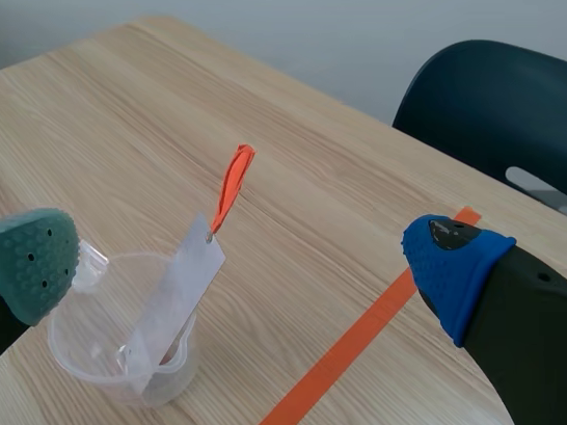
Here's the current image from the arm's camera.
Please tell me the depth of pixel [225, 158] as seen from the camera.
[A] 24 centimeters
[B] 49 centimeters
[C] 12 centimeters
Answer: B
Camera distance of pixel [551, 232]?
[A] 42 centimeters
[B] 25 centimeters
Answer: A
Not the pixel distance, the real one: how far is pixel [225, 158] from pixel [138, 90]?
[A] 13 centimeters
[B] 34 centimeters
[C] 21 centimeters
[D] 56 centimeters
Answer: C
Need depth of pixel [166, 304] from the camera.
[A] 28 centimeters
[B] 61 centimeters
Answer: A
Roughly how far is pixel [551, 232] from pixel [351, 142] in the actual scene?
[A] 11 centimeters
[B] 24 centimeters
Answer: B
